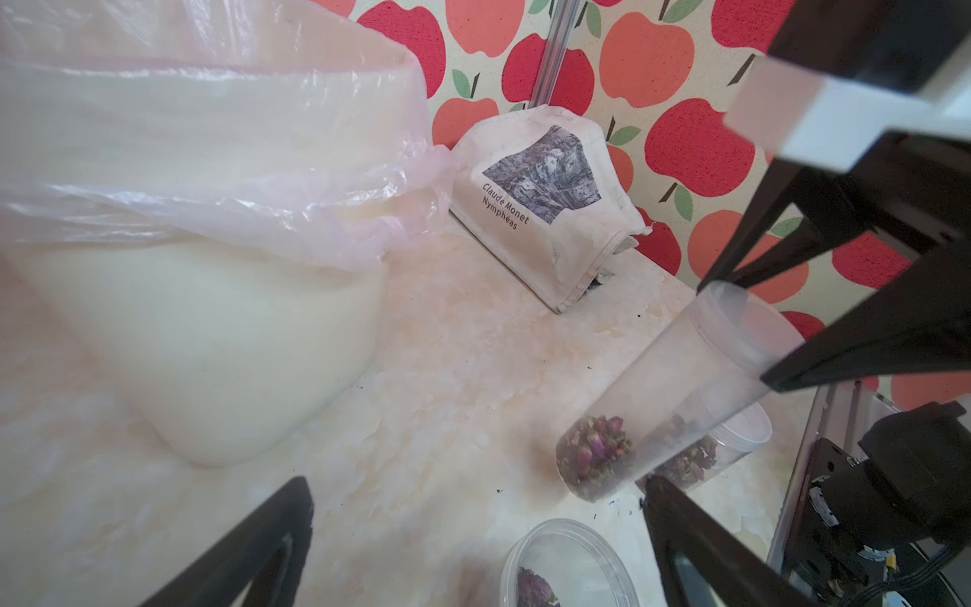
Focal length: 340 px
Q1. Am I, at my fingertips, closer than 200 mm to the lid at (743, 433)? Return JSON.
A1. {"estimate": false}

